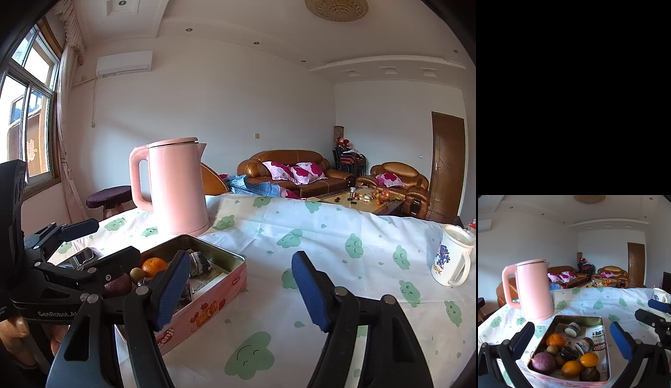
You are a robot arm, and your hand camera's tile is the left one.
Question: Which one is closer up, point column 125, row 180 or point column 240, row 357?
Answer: point column 240, row 357

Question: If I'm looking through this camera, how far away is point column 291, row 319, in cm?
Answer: 20 cm

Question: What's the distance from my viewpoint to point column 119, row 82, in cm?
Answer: 164 cm

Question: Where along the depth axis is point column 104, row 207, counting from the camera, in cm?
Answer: 163 cm

